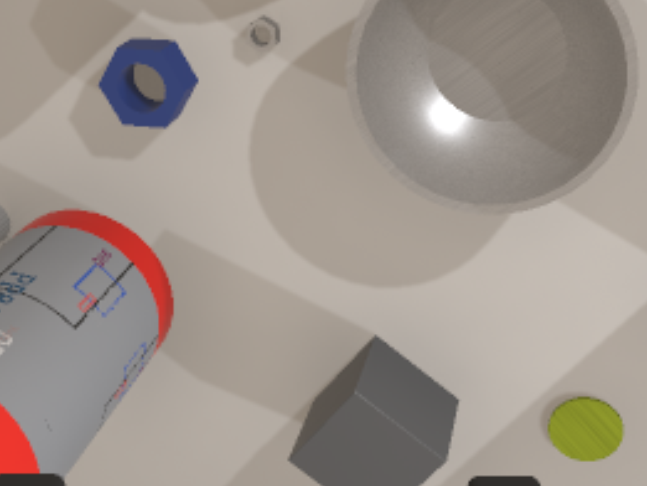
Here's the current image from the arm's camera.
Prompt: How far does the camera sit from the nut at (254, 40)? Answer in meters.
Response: 0.342

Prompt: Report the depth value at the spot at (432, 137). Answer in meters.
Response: 0.333

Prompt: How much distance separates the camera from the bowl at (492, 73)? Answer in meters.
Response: 0.329

